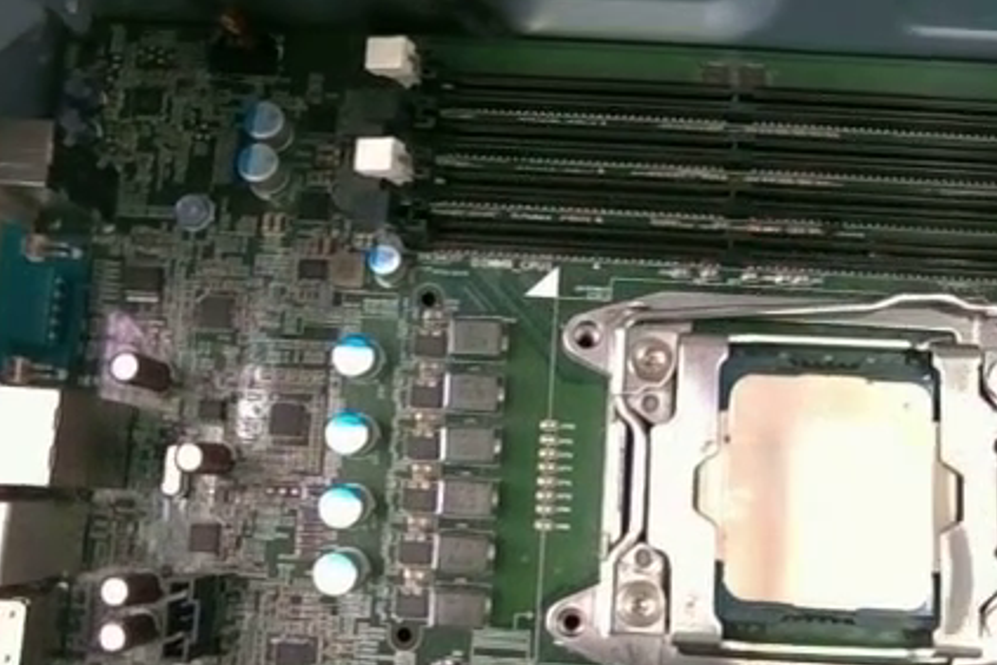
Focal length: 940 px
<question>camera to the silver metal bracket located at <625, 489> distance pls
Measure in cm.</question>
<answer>Around 18.1 centimetres.</answer>
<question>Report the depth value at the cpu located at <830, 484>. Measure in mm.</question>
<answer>The depth is 177 millimetres.</answer>
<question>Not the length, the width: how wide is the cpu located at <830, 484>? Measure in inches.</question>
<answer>Maybe 1.7 inches.</answer>
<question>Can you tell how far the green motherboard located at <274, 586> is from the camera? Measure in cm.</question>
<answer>Estimated at 18.4 centimetres.</answer>
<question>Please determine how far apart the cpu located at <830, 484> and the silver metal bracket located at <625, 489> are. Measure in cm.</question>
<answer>About 3.9 centimetres.</answer>
